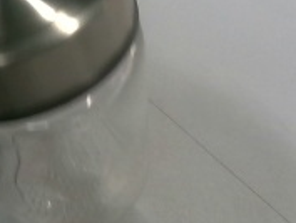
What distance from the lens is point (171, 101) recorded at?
0.882 feet

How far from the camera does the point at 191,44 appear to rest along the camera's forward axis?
0.310 metres

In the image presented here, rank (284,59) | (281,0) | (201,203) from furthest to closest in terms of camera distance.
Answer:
1. (281,0)
2. (284,59)
3. (201,203)

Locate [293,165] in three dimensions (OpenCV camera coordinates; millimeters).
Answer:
(87, 33, 237)

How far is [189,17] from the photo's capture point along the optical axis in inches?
13.10

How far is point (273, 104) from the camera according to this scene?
0.268 metres

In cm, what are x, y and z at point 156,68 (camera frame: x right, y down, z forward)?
(0.5, -3.4, 29.2)

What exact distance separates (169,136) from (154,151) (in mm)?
16

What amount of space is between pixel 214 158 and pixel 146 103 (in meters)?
0.063

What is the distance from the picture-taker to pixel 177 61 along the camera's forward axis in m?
0.297

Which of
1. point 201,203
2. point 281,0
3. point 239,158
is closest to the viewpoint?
point 201,203

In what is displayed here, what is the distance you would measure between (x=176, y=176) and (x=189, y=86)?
78mm

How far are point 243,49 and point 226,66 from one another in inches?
0.97

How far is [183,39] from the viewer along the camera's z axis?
0.314 metres

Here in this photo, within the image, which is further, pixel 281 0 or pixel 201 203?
pixel 281 0

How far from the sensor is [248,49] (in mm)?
305

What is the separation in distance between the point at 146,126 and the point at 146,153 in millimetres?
22

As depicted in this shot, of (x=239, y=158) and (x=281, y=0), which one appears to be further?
(x=281, y=0)

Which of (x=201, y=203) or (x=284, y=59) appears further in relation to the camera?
(x=284, y=59)

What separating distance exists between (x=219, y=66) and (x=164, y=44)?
0.161 feet

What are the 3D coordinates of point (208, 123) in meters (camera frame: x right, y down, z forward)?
(0.040, 0.008, 0.257)

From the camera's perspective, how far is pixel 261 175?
0.232m

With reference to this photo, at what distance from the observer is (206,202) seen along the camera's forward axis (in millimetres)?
219
